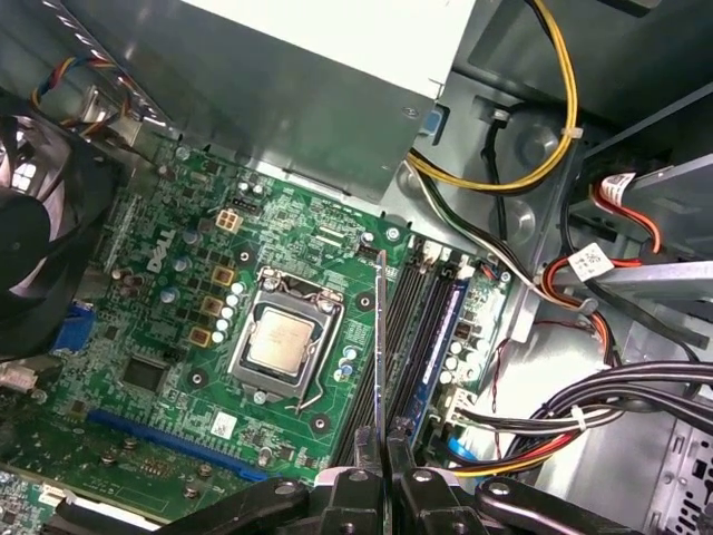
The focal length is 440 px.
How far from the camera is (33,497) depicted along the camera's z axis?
245mm

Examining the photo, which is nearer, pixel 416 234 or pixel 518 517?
pixel 518 517

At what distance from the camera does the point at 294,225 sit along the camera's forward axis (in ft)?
0.860

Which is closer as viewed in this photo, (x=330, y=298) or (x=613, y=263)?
(x=613, y=263)

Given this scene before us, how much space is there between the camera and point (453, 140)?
11.10 inches

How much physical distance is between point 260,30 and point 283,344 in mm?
170

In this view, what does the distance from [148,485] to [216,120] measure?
0.177 m

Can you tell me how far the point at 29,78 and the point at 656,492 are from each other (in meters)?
0.412

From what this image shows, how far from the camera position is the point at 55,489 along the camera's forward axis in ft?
0.762

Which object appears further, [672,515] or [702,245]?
[672,515]

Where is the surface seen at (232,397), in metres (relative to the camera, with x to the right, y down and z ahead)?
(-0.071, 0.072, 0.255)

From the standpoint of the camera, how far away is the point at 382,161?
19.2 centimetres

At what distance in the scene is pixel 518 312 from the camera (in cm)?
27.4

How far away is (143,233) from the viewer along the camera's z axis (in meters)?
0.256

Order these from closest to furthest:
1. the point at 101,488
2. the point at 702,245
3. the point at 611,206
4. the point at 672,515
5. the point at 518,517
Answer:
the point at 518,517
the point at 101,488
the point at 611,206
the point at 702,245
the point at 672,515

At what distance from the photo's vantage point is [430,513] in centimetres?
8.7

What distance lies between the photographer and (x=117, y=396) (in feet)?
0.822

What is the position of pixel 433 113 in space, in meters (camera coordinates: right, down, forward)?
(0.051, -0.103, 0.282)

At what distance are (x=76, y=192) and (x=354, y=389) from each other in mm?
173

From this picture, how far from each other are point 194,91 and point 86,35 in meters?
0.043

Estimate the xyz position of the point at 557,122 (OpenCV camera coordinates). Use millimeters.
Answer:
(132, -99, 285)

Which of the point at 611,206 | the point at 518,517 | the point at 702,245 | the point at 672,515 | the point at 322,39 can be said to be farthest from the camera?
the point at 672,515

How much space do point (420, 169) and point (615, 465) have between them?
230mm
